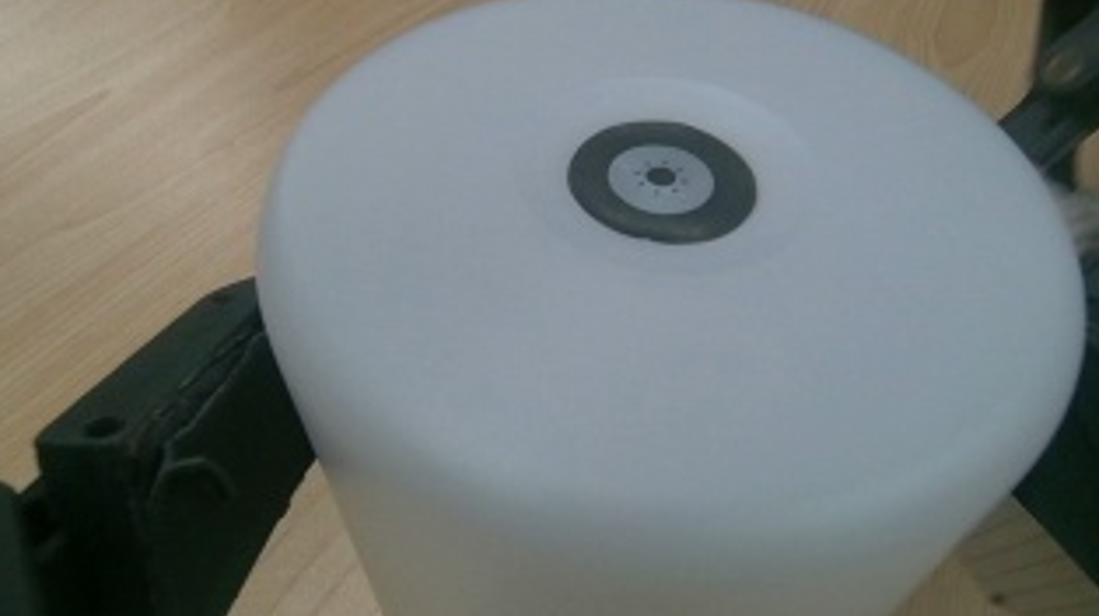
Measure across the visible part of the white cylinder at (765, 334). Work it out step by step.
Actual size: about 6.7 cm
Opposite edges: (271, 334), (1079, 334)
Size in the image = 1079 - 271 = 808 px
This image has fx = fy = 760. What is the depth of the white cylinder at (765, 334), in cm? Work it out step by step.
Distance from the camera = focal length * actual size / size in the image = 760 * 6.7 / 808 = 6.3 cm
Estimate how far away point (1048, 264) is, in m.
0.066
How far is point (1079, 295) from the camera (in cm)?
6.5
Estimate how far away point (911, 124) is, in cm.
7.7
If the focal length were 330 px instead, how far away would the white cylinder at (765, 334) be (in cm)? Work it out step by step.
Distance from the camera = focal length * actual size / size in the image = 330 * 6.7 / 808 = 2.7 cm
